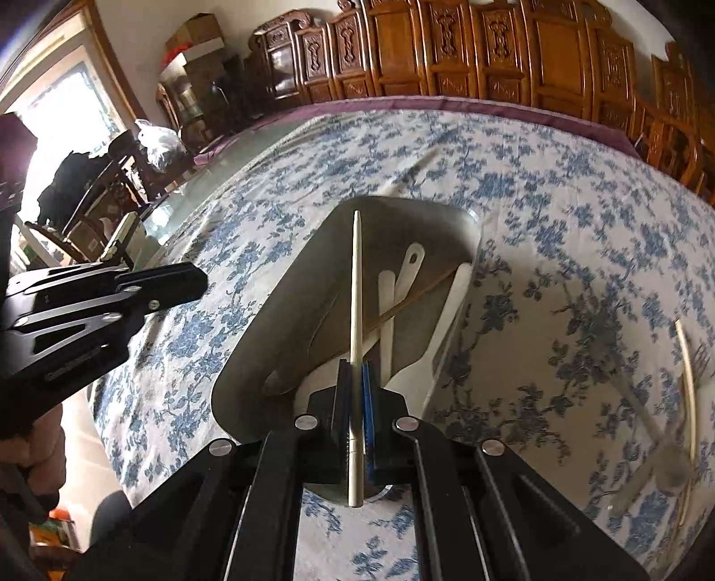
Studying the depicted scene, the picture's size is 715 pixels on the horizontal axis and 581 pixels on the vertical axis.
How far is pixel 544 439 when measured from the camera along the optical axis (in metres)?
0.13

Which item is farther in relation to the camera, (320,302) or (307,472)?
(320,302)

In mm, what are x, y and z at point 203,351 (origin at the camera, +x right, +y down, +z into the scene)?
(-150, 49, 240)

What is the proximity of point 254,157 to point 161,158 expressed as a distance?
1.30 meters

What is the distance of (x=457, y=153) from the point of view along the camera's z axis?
0.34m

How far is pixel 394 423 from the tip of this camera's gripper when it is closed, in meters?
0.05

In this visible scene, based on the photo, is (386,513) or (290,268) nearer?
(386,513)

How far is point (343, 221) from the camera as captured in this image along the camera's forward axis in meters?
0.23

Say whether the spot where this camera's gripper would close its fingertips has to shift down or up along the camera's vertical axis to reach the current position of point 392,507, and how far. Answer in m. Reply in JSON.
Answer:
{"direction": "down", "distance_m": 0.090}

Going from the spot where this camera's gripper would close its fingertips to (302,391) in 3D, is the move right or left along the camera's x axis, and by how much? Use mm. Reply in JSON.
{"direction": "left", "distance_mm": 37}

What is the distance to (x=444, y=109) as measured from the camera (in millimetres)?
747

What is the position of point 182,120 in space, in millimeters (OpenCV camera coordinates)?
(-1086, -1139, 1190)

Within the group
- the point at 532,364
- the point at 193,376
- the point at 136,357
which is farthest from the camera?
the point at 136,357

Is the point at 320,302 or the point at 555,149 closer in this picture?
the point at 320,302

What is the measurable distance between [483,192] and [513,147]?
158 millimetres

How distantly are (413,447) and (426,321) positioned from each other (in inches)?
5.40

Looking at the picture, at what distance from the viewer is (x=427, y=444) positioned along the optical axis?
0.219 feet

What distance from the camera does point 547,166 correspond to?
0.28 m

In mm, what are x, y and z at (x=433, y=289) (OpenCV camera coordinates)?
(61, -10, 210)

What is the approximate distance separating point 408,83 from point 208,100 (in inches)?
47.52

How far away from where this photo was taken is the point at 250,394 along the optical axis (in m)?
0.17

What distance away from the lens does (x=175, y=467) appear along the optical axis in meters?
0.17

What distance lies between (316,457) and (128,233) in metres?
0.60

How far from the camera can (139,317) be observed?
3.67 inches

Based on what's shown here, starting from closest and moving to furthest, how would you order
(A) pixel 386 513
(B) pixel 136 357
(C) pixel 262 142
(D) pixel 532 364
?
(A) pixel 386 513
(D) pixel 532 364
(B) pixel 136 357
(C) pixel 262 142

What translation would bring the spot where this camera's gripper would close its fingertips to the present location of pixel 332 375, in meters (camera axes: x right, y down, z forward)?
(-0.016, 0.011, 0.046)

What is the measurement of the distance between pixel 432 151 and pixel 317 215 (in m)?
0.20
